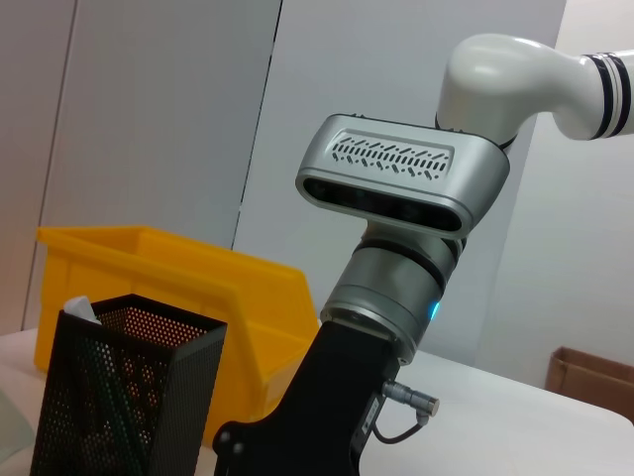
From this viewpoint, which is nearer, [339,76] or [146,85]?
[146,85]

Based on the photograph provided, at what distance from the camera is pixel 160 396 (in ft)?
1.04

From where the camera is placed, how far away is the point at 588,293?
2477mm

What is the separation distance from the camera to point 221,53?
2.632ft

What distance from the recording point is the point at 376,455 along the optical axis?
0.49 meters

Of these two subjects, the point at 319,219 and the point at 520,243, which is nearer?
the point at 319,219

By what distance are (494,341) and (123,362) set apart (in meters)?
2.46

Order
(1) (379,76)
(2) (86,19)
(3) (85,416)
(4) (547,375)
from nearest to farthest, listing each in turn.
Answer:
(3) (85,416), (2) (86,19), (1) (379,76), (4) (547,375)

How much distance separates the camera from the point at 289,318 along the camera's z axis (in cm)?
55.5

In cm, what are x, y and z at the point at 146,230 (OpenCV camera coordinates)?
(-16.4, -1.0, 60.4)

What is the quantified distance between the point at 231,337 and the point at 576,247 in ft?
7.68

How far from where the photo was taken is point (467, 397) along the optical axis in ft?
2.24

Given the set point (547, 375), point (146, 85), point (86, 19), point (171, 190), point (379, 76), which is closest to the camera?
point (86, 19)

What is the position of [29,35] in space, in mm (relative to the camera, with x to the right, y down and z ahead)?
(-240, -176, 521)

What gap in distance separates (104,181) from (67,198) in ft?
0.17

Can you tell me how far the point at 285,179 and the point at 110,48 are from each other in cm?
37.2

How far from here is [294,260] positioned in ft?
3.06

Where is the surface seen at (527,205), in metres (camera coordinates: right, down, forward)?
(0.904, -0.146, 2.524)

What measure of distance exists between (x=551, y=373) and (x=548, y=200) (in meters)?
0.71

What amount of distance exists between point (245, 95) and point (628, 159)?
201.9cm

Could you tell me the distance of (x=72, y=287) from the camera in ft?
1.59

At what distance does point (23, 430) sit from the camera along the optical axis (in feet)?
1.02

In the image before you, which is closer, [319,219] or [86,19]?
[86,19]
